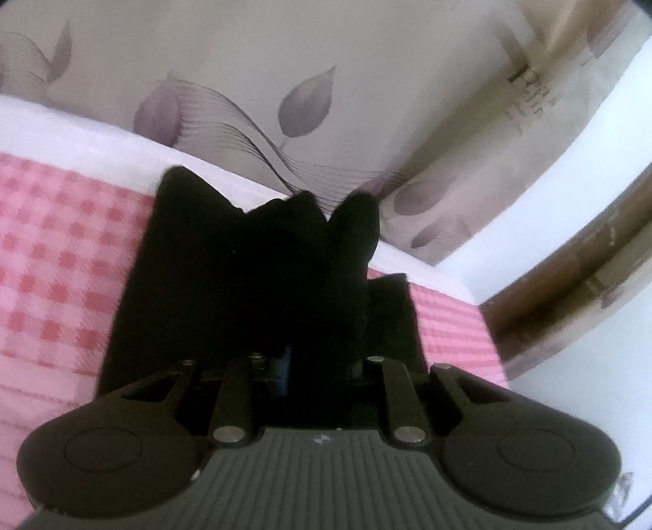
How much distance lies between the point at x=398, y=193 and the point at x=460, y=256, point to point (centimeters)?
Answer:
About 29 cm apart.
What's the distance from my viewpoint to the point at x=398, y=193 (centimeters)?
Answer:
About 39 cm.
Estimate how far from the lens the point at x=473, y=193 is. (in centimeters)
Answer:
Estimated at 43 cm.
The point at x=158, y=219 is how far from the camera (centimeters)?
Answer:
The depth is 21 cm.
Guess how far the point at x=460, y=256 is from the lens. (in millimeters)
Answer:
598 mm from the camera.
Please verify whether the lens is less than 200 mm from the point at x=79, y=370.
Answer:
Yes
